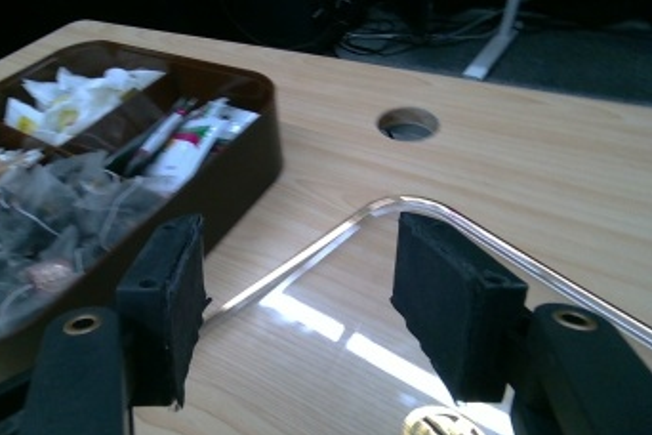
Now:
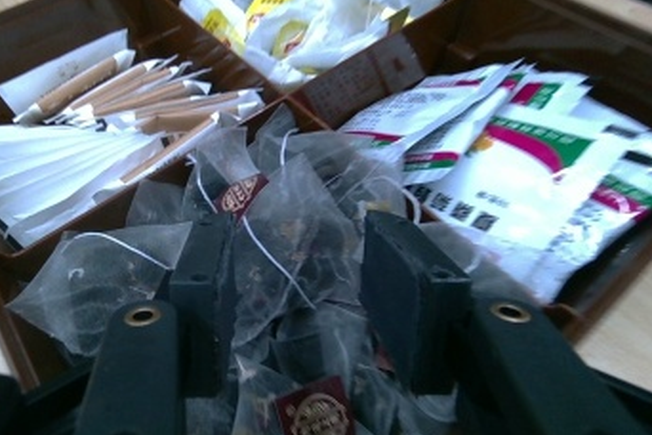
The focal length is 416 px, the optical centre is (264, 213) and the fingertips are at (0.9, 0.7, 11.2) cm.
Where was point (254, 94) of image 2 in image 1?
[38, 152]
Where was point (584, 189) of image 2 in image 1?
[207, 148]
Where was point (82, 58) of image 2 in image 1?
out of view
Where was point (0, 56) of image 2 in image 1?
out of view
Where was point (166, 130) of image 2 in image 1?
out of view
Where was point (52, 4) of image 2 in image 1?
out of view
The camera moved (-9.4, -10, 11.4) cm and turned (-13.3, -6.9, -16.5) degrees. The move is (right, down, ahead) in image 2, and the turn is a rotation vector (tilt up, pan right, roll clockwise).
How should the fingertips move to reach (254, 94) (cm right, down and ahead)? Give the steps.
Match in image 1: (38, 152)
Lens distortion: small
Without the rotation = (38, 152) rotated by (13.3, 6.9, 16.5) degrees = (124, -3)
Disparity in x = 124 − 254 = -130 px
Pixels from centre = 124 − 264 = -140 px
Depth = (focal length × move right − pixels from centre × move ahead) ÷ disparity = (416 × (-9.4) − (-140) × 11.4) ÷ (-130) = (-3910.4 − (-1596)) ÷ (-130) = -2314.4 ÷ (-130) = 17.8 cm
Right of the camera = (x − centre x) × depth ÷ focal length = (254 − 264) × 17.8 ÷ 416 = -0.4 cm
Down from the camera = (y − centre y) × depth ÷ focal length = (94 − 213) × 17.8 ÷ 416 = -5.1 cm
Offset = (right, down, depth) − fingertips = (-0.4, -5.1, 17.8) − (0.9, 0.7, 11.2) = (-1.3, -5.8, 6.6) cm
Between the fingers? no
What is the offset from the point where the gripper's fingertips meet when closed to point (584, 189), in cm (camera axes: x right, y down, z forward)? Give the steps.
Match in image 1: (207, 148)
Lens distortion: small
Without the rotation = (207, 148) rotated by (13.3, 6.9, 16.5) degrees = (291, 38)
Disparity in x = 291 − 584 = -293 px
Pixels from centre = 291 − 264 = 27 px
Depth = (focal length × move right − pixels from centre × move ahead) ÷ disparity = (416 × (-9.4) − 27 × 11.4) ÷ (-293) = (-3910.4 − 307.8) ÷ (-293) = -4218.2 ÷ (-293) = 14.4 cm
Right of the camera = (x − centre x) × depth ÷ focal length = (584 − 264) × 14.4 ÷ 416 = 11.1 cm
Down from the camera = (y − centre y) × depth ÷ focal length = (189 − 213) × 14.4 ÷ 416 = -0.8 cm
Offset = (right, down, depth) − fingertips = (11.1, -0.8, 14.4) − (0.9, 0.7, 11.2) = (10.2, -1.5, 3.2) cm
Between the fingers? no
